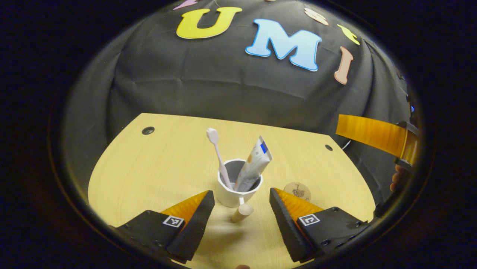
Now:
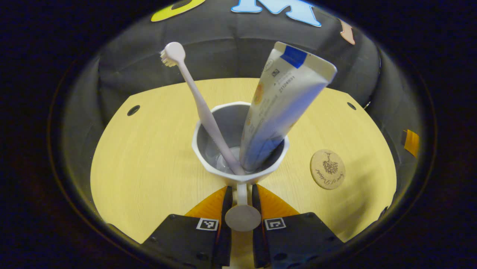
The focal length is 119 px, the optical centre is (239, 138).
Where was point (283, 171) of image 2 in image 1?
[263, 194]
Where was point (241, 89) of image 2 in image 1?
[240, 136]
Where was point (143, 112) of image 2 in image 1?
[158, 135]
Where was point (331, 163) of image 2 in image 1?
[299, 190]
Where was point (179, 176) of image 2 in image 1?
[194, 191]
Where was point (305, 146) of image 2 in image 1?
[280, 179]
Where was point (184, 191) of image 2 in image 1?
hidden
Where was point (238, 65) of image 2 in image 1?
[240, 110]
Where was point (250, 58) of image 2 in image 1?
[251, 105]
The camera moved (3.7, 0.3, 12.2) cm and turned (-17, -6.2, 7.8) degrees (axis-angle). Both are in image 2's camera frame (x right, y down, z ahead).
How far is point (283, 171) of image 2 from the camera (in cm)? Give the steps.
In image 1: (263, 194)
Lens distortion: too large to triangulate
Estimated depth ≈ 19.6 cm
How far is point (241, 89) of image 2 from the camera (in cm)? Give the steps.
In image 1: (240, 136)
Lens distortion: too large to triangulate
Estimated depth ≈ 36.0 cm
